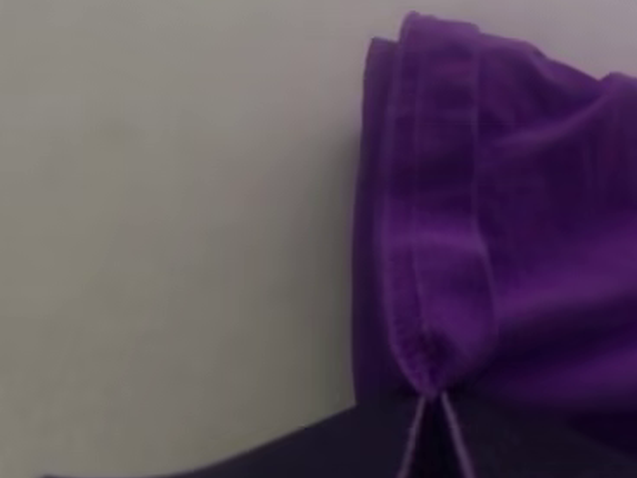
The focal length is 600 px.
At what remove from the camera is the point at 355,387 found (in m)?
0.143

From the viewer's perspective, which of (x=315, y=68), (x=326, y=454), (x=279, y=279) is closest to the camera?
(x=326, y=454)

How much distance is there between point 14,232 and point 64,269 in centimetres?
2.2

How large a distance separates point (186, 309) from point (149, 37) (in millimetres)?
102

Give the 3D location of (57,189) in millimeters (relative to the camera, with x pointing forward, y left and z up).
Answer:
(168, 79, 15)

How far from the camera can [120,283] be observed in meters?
0.157

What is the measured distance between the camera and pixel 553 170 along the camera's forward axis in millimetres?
165

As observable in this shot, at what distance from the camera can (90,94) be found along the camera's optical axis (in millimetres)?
185

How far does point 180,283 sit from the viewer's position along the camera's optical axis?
0.520ft

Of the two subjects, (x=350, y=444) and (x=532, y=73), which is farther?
(x=532, y=73)

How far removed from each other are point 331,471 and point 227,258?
10.6 centimetres

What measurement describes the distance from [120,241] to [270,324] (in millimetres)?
49

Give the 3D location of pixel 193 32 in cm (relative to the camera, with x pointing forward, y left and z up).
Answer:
(20.0, 4.6, 7.2)

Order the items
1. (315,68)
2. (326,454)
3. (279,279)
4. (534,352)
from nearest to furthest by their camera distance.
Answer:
(326,454) < (534,352) < (279,279) < (315,68)

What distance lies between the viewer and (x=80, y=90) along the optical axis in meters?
0.186

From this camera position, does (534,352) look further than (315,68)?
No

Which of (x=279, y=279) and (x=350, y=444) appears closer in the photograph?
(x=350, y=444)

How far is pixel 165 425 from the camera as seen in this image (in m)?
0.141

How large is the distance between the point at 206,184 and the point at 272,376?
0.060m

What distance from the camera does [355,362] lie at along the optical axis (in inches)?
5.71

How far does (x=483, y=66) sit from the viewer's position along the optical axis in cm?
17.5

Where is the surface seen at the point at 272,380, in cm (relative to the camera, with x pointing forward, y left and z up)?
(14.8, 1.2, -3.5)

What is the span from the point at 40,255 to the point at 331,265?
8.4 centimetres
